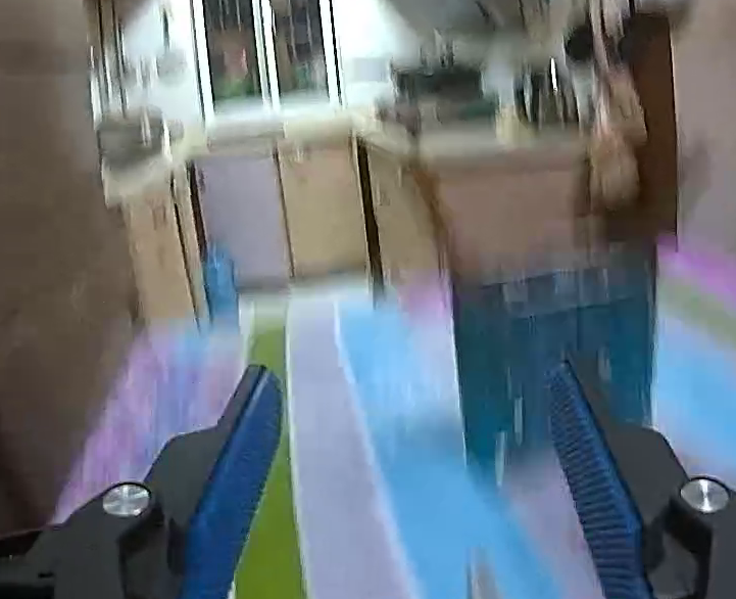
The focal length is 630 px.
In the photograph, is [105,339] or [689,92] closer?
[105,339]

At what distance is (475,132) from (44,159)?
141.4cm

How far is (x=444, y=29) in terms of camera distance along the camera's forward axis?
2.621m

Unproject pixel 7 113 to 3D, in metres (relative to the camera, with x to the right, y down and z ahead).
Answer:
(-0.508, -0.240, 0.742)

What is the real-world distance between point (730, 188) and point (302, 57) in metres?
2.565

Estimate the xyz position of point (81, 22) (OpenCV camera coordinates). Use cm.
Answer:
(-54.9, -49.7, 100.5)

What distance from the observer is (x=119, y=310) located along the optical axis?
3.796ft

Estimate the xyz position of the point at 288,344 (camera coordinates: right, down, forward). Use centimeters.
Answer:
(-9.0, 5.2, 71.1)

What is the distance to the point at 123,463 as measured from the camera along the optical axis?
1.629 feet

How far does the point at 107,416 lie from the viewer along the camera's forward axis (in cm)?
58.2

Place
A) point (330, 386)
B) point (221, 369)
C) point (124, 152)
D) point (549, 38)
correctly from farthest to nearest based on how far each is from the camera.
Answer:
point (124, 152), point (549, 38), point (221, 369), point (330, 386)

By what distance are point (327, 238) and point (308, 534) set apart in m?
2.744

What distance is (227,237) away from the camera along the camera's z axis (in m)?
3.024

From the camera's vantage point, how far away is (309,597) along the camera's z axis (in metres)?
0.339

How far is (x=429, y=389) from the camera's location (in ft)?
1.858

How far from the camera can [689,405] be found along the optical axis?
0.459 metres

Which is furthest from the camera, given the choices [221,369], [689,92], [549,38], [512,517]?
[549,38]

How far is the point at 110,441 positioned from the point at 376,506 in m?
0.265

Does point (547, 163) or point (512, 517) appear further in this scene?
point (547, 163)

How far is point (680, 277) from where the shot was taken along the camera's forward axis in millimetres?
734

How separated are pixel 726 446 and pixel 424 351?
1.066 feet

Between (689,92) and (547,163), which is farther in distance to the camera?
(547,163)

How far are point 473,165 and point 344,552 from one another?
137.6 centimetres
